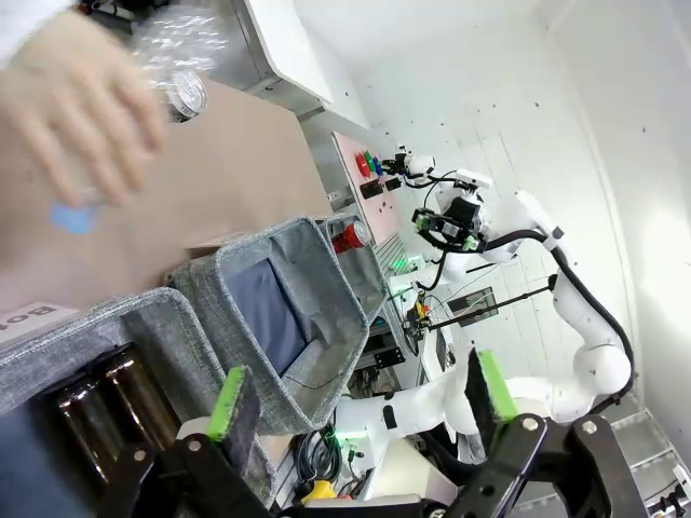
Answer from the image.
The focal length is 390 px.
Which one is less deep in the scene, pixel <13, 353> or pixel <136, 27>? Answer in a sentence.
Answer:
Between pixel <13, 353> and pixel <136, 27>, the one more in the foreground is pixel <13, 353>.
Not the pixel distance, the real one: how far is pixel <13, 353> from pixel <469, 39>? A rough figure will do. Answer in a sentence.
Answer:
The 3D distance between pixel <13, 353> and pixel <469, 39> comes to 3.51 m.
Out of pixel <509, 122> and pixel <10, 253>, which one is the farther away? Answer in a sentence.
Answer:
Of pixel <509, 122> and pixel <10, 253>, the one sitting further away is pixel <509, 122>.
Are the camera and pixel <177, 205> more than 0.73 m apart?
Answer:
no
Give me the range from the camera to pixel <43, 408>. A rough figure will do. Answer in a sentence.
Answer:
The camera's distance to pixel <43, 408> comes out to 0.22 m.
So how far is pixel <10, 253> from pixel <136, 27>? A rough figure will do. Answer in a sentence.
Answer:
The real-world distance between pixel <10, 253> and pixel <136, 27> is approximately 2.13 m.
